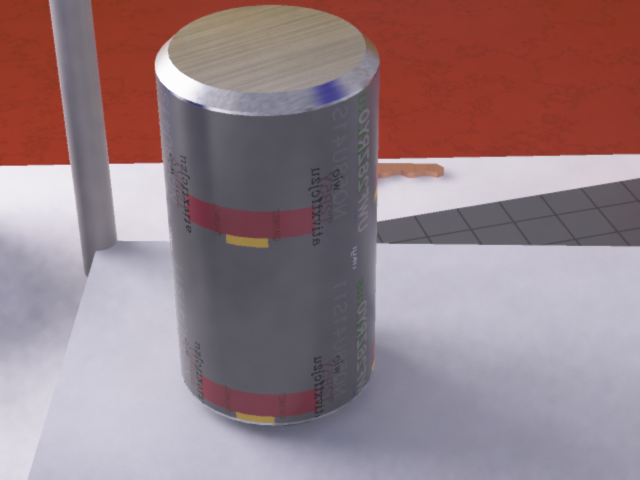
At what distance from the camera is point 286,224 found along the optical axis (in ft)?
1.290

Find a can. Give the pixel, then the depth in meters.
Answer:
(272, 209), 0.390 meters

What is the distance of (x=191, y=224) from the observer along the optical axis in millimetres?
404

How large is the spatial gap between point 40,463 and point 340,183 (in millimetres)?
133

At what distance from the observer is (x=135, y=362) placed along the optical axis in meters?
0.469

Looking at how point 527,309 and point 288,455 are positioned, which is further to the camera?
point 527,309

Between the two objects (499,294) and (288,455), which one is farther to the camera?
(499,294)

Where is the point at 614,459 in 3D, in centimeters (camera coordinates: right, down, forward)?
(9.3, 6.9, 42.7)

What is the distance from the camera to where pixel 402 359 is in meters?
0.469

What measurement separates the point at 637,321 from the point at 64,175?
0.261 meters

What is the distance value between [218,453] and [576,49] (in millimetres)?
1914

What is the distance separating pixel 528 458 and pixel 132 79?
1.814 m

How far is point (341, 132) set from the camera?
385mm

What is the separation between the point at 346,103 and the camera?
381 millimetres

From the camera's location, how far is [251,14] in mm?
415

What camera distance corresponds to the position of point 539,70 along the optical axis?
218.8 centimetres

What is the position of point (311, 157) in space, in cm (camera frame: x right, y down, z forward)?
(-0.2, -2.3, 38.3)

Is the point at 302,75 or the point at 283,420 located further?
the point at 283,420
